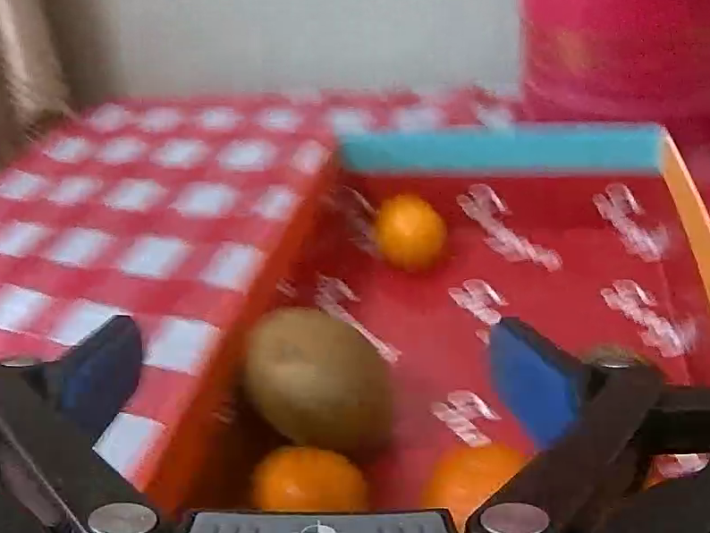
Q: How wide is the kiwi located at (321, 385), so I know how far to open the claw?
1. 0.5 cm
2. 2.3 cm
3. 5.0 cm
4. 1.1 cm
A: 3. 5.0 cm
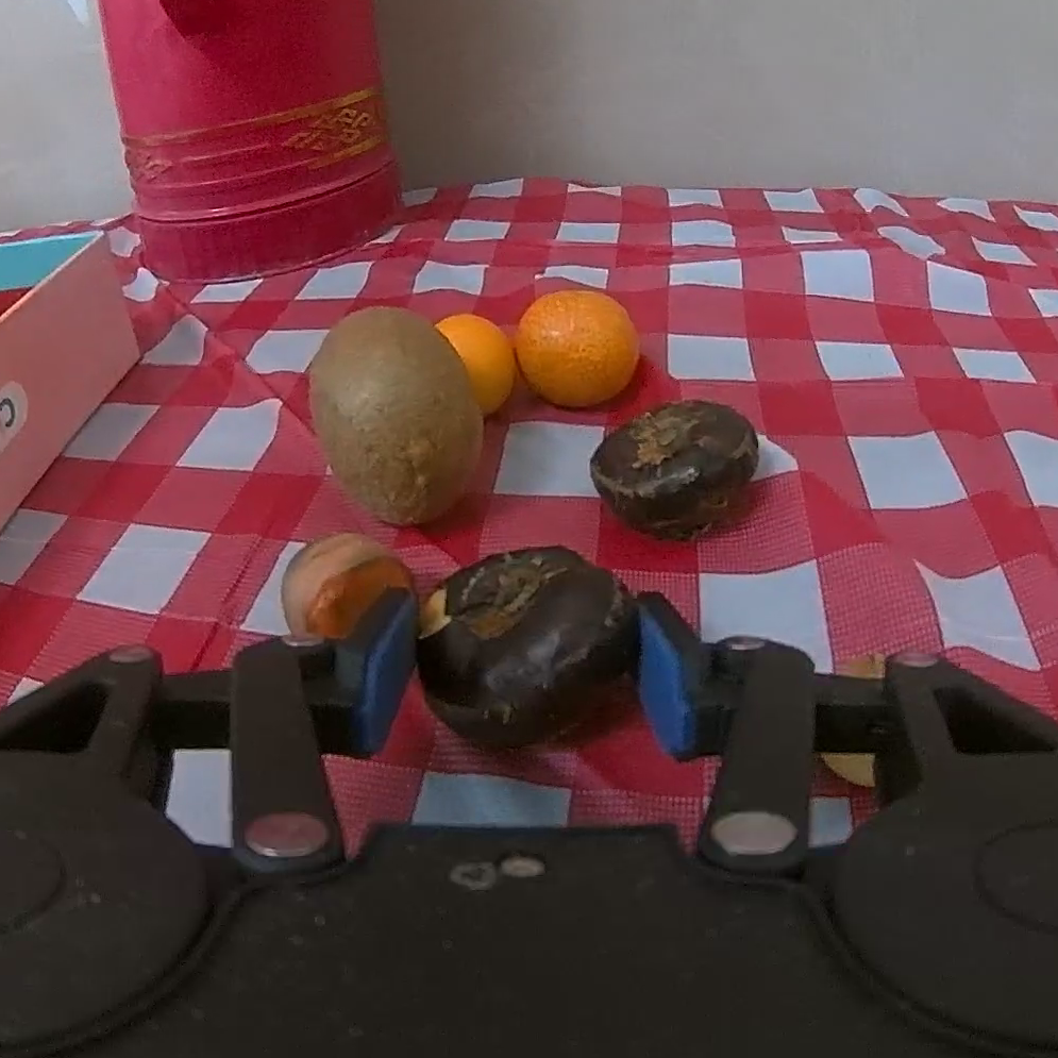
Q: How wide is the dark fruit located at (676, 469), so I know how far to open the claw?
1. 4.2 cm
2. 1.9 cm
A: 1. 4.2 cm
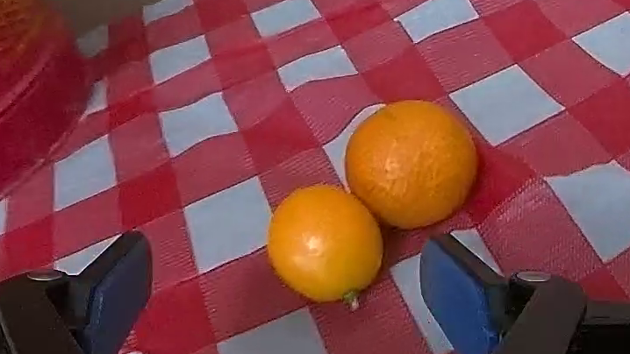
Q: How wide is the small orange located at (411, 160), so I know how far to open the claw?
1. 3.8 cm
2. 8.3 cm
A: 1. 3.8 cm
